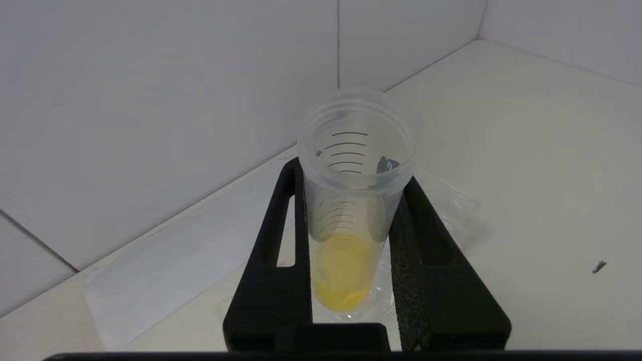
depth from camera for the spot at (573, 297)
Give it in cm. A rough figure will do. That's 31 cm.
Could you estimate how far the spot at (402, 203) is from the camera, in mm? Maybe 102 mm.
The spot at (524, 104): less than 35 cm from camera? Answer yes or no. No
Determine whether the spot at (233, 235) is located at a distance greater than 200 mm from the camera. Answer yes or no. Yes
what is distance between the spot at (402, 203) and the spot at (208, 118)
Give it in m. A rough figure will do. approx 0.31 m
